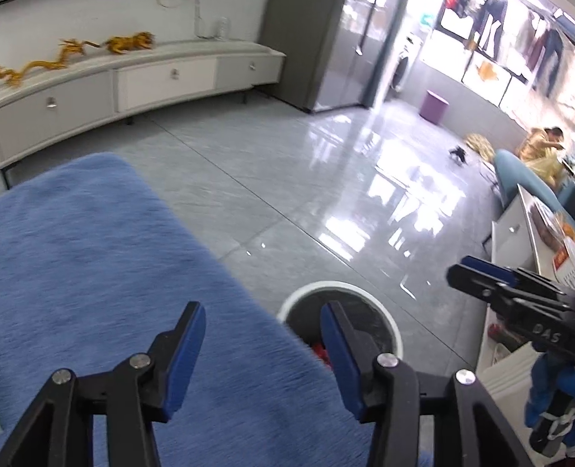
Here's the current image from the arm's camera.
Input: Tell me the distance from the viewpoint to pixel (124, 331).
1) 37.8 cm 2) 26.0 cm 3) 17.9 cm
Output: 3) 17.9 cm
Input: Pixel (388, 18) and pixel (285, 248): distance?
1) 133.3 cm 2) 364.0 cm 3) 220.3 cm
Output: 3) 220.3 cm
Input: Say the depth of pixel (442, 97).
1) 557.7 cm 2) 1028.9 cm 3) 302.3 cm
Output: 3) 302.3 cm
Input: I need to know which is nearer the camera, pixel (388, 18) or pixel (285, 248).
1) pixel (388, 18) 2) pixel (285, 248)
Output: 2) pixel (285, 248)
Input: From the camera's point of view, is pixel (364, 26) or pixel (501, 235) farther away?
1) pixel (501, 235) 2) pixel (364, 26)
Output: 2) pixel (364, 26)
Input: What's the range from the camera to pixel (243, 196)?
1) 57.8 cm 2) 190.9 cm 3) 31.8 cm 4) 105.0 cm
Output: 4) 105.0 cm
Input: How far from pixel (364, 26) is pixel (124, 331)?
1) 381.4 cm 2) 221.7 cm
Output: 2) 221.7 cm
